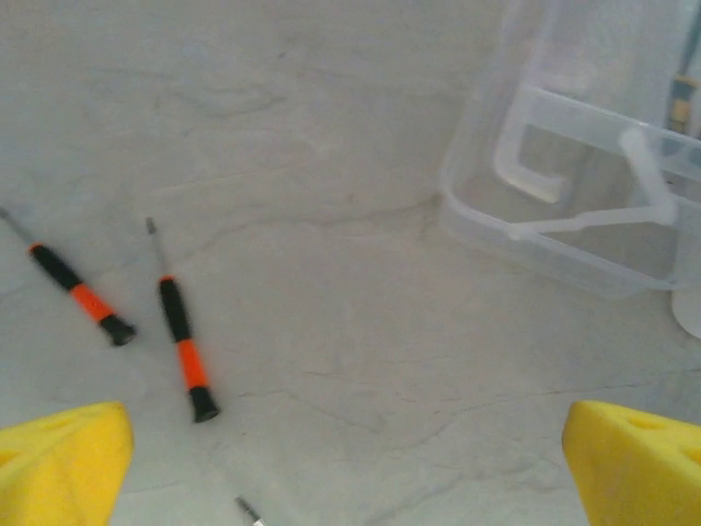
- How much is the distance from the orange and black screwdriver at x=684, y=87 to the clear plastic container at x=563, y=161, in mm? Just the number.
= 89
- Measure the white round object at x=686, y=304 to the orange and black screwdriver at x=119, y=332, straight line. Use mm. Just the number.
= 362
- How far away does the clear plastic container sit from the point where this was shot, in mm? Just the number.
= 332
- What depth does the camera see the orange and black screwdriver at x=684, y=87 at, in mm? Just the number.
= 253
